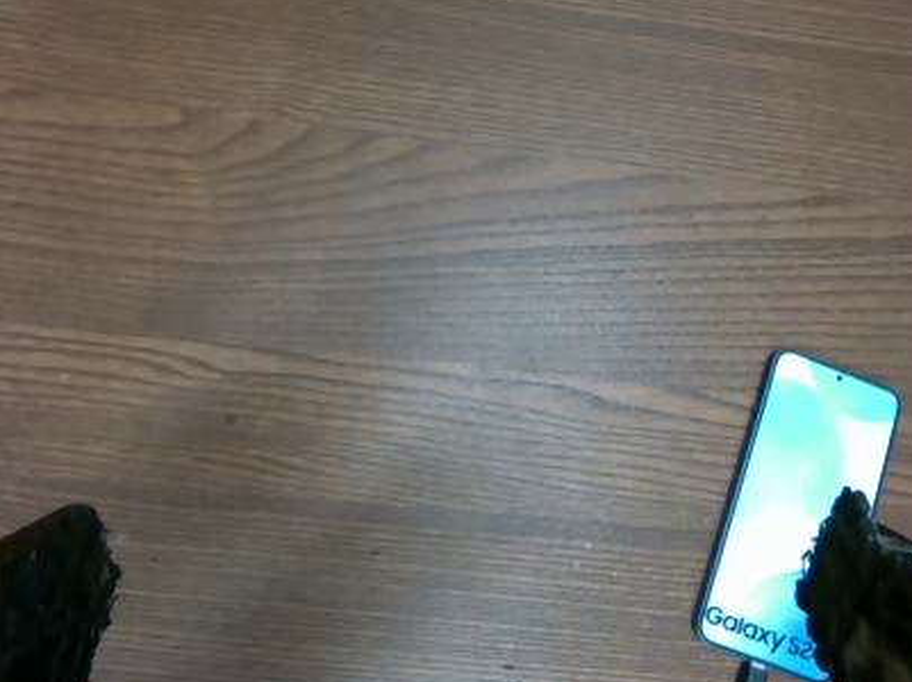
How should I move, left or right, to get my gripper in line with the phone at pixel column 822, row 433? Use a full sentence. -> Aligning the TCP with the phone at pixel column 822, row 433 requires a shift to the right.
How far forward, along the gripper's axis, is the phone at pixel column 822, row 433 from the tips of the jaws, in m? Use a full sentence. -> The gripper's remaining advance to be level with the phone at pixel column 822, row 433 is 0.251m.
